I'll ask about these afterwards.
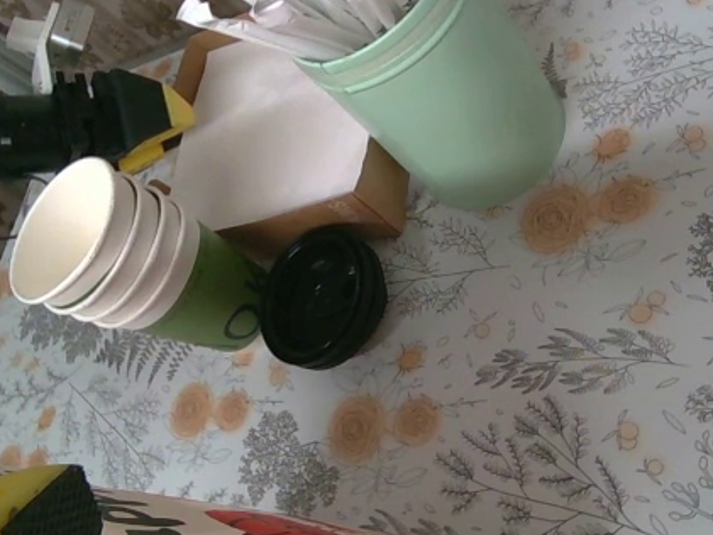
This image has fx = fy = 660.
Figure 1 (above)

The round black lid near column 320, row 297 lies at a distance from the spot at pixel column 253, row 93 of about 197 mm.
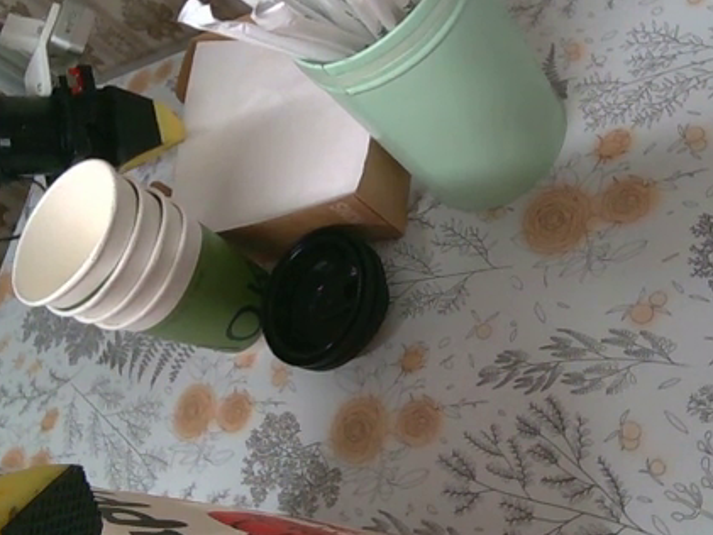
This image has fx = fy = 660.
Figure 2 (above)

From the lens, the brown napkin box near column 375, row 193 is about 420 mm away.
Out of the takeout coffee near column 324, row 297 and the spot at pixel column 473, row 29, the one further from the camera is the takeout coffee near column 324, row 297.
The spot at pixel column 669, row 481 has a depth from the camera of 298 mm.
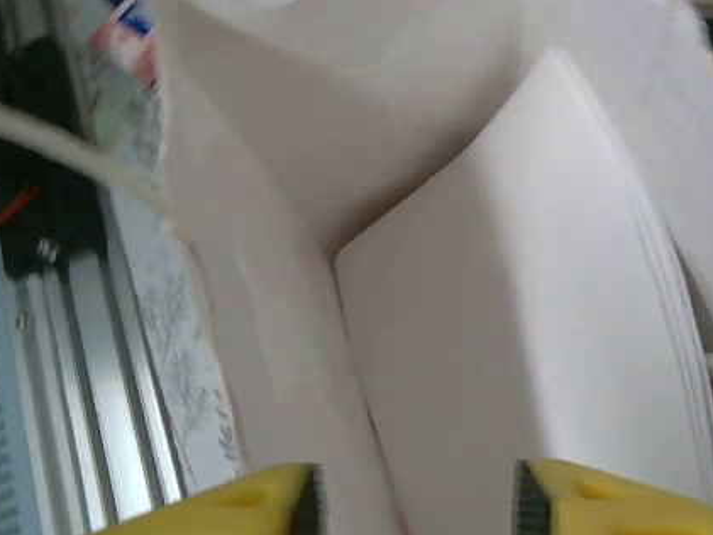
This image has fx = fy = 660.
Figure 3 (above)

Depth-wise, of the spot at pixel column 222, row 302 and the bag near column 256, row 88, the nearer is the spot at pixel column 222, row 302.
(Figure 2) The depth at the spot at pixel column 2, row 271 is 746 mm.
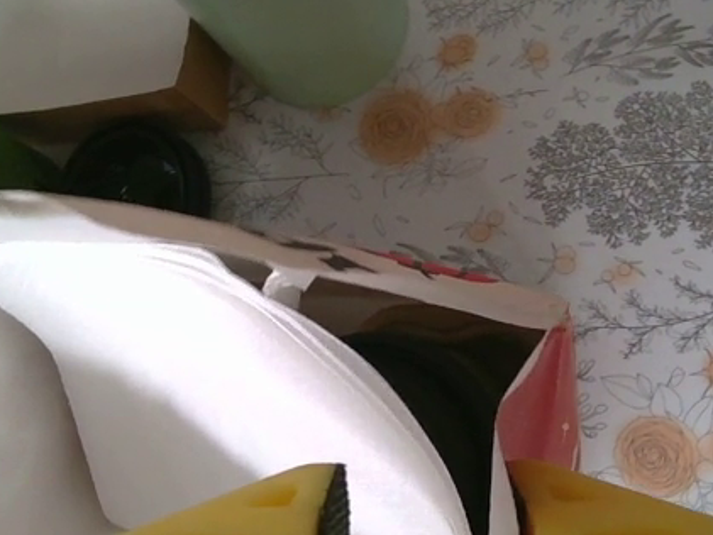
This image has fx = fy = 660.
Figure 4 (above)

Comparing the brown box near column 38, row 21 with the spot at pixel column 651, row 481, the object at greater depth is the brown box near column 38, row 21.
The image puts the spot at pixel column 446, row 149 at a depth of 365 mm.
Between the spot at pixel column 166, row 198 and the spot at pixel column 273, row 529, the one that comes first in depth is the spot at pixel column 273, row 529.
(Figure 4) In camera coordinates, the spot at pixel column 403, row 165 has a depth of 370 mm.
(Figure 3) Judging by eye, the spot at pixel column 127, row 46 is 489 mm from the camera.
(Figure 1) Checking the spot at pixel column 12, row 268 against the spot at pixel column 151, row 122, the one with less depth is the spot at pixel column 12, row 268.
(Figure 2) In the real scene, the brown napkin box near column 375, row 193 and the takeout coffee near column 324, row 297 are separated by 76 mm, point to point.
